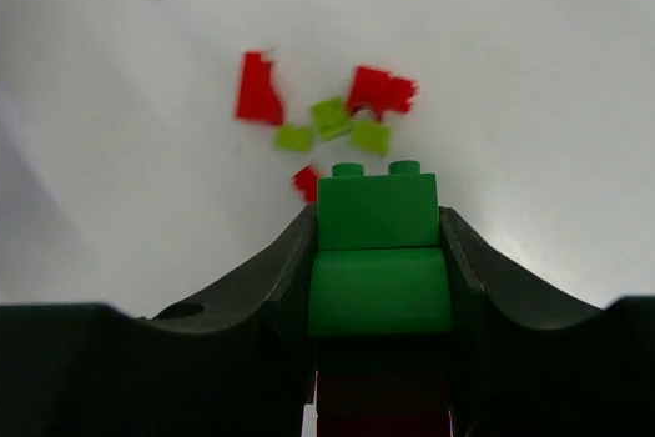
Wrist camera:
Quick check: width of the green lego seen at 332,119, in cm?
about 1.5 cm
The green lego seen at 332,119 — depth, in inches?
about 8.6 in
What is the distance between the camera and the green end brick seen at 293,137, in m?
about 0.225 m
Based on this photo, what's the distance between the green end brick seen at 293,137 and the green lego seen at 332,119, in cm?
about 2.1 cm
